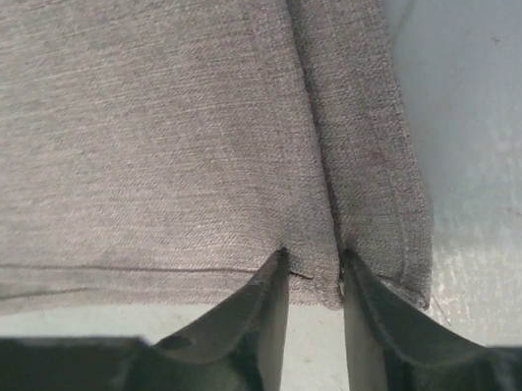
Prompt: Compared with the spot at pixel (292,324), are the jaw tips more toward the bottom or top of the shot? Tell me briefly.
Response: The jaw tips are nearer the top of the shot than the spot at pixel (292,324).

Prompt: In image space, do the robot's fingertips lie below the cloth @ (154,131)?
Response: Yes.

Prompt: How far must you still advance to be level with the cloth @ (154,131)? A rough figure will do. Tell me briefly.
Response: Around 26 mm to go.

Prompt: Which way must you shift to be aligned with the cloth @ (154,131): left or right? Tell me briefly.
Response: Easy: left.

